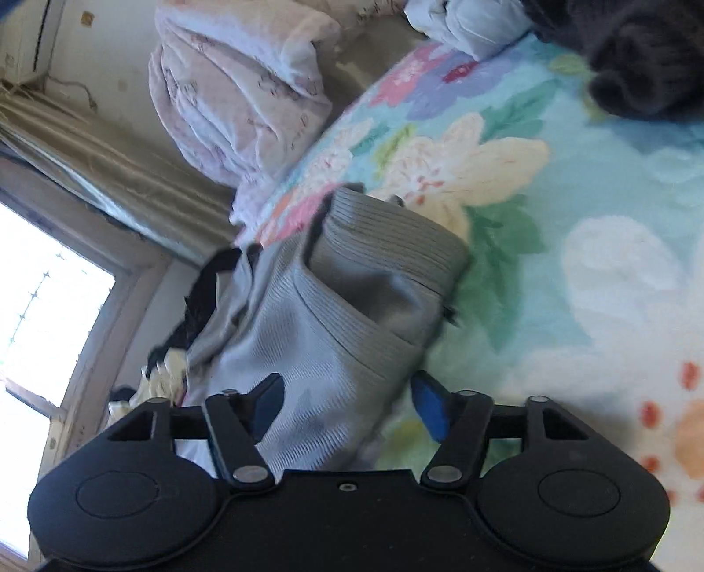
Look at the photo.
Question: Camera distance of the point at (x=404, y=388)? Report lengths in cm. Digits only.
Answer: 12.9

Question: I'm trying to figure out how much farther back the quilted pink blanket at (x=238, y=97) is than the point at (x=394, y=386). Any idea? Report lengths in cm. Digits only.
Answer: 46.9

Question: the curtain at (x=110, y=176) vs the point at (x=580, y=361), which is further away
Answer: curtain at (x=110, y=176)

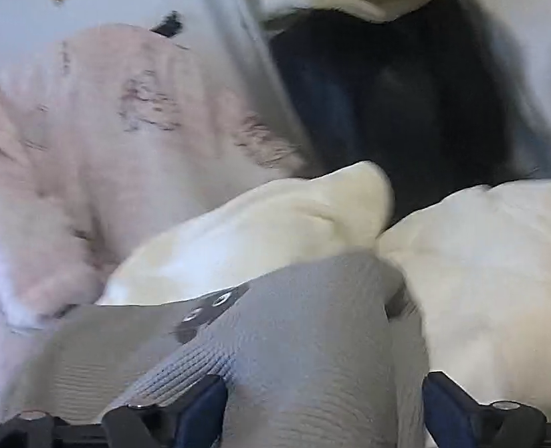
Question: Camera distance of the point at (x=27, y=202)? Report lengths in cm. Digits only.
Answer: 73.2

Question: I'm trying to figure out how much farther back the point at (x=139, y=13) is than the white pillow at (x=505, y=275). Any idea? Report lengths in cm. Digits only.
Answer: 86.1

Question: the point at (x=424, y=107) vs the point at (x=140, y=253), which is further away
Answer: point at (x=424, y=107)

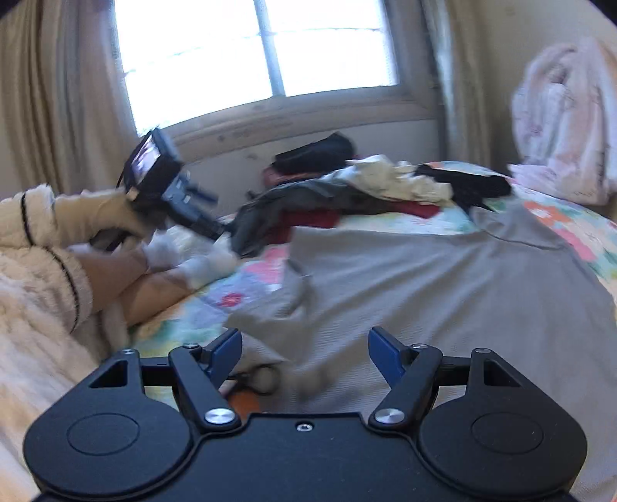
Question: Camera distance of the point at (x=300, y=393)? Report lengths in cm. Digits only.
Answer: 32.0

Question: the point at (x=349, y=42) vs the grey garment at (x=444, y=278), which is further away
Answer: point at (x=349, y=42)

